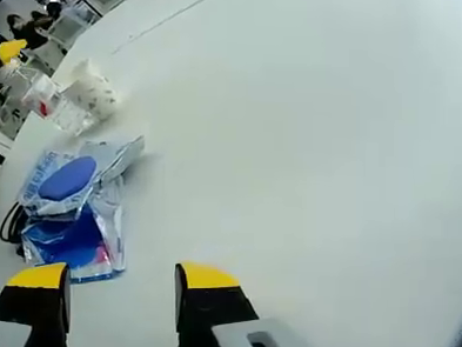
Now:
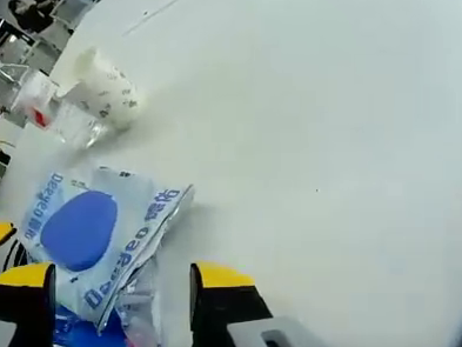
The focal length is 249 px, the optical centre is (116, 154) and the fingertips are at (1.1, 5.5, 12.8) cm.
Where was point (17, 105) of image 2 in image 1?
[27, 97]
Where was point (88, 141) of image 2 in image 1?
[78, 131]
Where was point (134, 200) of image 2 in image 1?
[108, 156]
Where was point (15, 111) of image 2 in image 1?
[24, 104]
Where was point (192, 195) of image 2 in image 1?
[142, 143]
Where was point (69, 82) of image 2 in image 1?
[68, 82]
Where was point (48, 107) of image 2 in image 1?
[51, 101]
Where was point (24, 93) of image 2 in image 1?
[33, 89]
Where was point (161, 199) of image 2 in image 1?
[124, 148]
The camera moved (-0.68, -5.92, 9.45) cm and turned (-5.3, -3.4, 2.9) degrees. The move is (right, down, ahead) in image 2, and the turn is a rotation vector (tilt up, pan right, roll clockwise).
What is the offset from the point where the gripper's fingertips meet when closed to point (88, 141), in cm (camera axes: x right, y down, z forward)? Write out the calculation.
Same point in image 1: (78, 131)
Lens distortion: small
Corrected for the turn = (78, 131) rotated by (5.3, 3.4, -2.9) degrees = (91, 109)
Parallax in y = 109 − 141 = -32 px
Pixels from centre = 109 − 154 = -45 px
Depth = (focal length × move down − pixels from centre × move ahead) ÷ parallax = (249 × (-5.92) − (-45) × 9.45) ÷ (-32) = (-1474.08 − (-425.25)) ÷ (-32) = -1048.83 ÷ (-32) = 32.8 cm
Right of the camera = (x − centre x) × depth ÷ focal length = (88 − 116) × 32.8 ÷ 249 = -3.7 cm
Down from the camera = (y − centre y) × depth ÷ focal length = (141 − 154) × 32.8 ÷ 249 = -1.7 cm
Offset = (right, down, depth) − fingertips = (-3.7, -1.7, 32.8) − (1.1, 5.5, 12.8) = (-4.8, -7.2, 20.0) cm
If I closed now, would that point be between the fingertips? no
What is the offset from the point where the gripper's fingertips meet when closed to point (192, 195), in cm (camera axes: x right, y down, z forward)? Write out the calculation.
Same point in image 1: (142, 143)
Lens distortion: small
Corrected for the turn = (142, 143) rotated by (5.3, 3.4, -2.9) degrees = (156, 118)
Parallax in y = 118 − 195 = -77 px
Pixels from centre = 118 − 154 = -36 px
Depth = (focal length × move down − pixels from centre × move ahead) ÷ parallax = (249 × (-5.92) − (-36) × 9.45) ÷ (-77) = (-1474.08 − (-340.2)) ÷ (-77) = -1133.88 ÷ (-77) = 14.7 cm
Right of the camera ≈ 4.7 cm
Down from the camera ≈ 2.6 cm
Offset = (right, down, depth) − fingertips = (4.7, 2.6, 14.7) − (1.1, 5.5, 12.8) = (3.6, -2.9, 1.9) cm
If I closed now, would that point be between the fingertips? no
